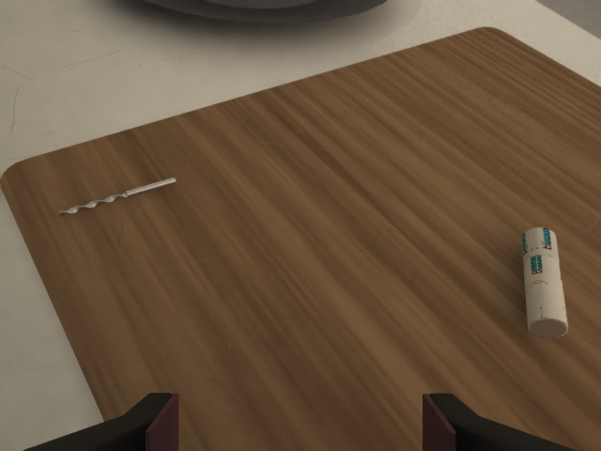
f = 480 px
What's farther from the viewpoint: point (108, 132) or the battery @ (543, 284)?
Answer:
point (108, 132)
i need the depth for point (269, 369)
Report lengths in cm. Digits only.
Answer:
17.1
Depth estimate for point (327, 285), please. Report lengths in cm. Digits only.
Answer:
19.9
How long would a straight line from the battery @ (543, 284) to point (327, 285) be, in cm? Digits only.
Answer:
8.8
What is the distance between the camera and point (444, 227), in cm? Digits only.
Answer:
22.9
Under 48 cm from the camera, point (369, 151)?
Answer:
Yes
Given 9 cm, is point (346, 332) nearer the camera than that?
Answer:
No
